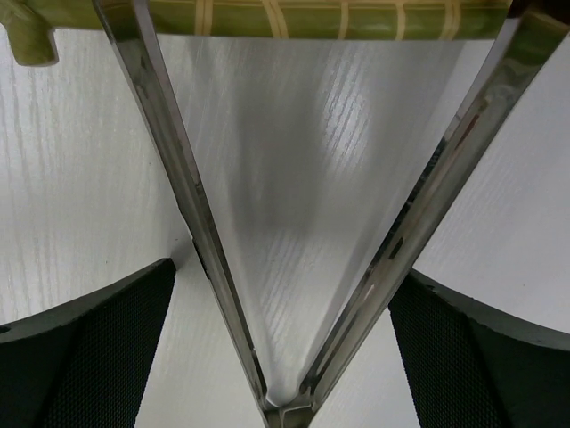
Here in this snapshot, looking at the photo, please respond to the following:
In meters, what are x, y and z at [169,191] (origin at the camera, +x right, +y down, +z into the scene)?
(-0.044, -0.010, 0.133)

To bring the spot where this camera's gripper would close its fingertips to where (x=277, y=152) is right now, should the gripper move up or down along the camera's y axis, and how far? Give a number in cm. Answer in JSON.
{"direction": "up", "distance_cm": 4.4}

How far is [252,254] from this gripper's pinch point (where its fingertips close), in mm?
11

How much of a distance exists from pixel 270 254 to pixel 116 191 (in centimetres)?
6.5

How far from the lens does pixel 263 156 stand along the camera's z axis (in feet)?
0.416

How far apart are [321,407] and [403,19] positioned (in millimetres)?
193

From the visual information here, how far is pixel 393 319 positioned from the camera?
0.455 feet

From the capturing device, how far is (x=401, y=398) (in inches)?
7.85

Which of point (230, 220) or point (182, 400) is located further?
point (182, 400)

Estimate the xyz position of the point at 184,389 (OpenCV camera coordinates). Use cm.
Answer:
(-5.5, 9.5, 19.1)

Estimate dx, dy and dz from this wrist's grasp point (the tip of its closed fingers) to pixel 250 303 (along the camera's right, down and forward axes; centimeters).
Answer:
(-1.2, 2.0, 1.2)

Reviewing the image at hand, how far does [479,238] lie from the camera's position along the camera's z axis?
14.7 cm

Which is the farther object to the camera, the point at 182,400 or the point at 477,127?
the point at 182,400

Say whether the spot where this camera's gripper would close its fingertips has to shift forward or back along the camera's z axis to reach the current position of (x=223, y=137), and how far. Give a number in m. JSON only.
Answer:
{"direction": "back", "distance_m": 0.026}

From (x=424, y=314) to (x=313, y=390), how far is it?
10.9 cm

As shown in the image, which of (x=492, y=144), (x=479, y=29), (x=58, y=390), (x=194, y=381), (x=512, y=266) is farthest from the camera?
(x=194, y=381)

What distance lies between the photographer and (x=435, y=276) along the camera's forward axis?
6.15 inches

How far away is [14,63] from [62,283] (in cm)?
9.0

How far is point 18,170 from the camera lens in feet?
0.418

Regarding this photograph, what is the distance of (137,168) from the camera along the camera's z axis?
0.128m

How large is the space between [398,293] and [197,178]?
0.286 ft

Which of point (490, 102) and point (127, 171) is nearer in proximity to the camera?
point (490, 102)

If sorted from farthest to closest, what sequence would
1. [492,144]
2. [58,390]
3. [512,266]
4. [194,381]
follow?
[194,381] > [512,266] > [492,144] > [58,390]

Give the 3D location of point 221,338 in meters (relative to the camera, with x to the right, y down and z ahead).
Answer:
(-0.031, 0.060, 0.172)

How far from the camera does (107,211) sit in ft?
0.447

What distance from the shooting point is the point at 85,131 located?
121 millimetres

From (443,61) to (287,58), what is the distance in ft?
0.167
